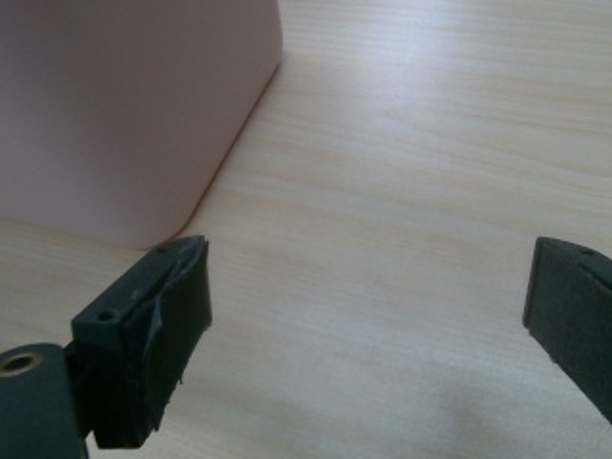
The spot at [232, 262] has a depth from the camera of 0.163m.
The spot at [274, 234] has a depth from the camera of 0.168m.
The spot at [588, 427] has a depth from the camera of 0.118m.
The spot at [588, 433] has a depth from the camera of 0.117m.
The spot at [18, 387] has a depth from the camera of 0.057m.
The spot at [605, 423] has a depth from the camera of 0.118m.
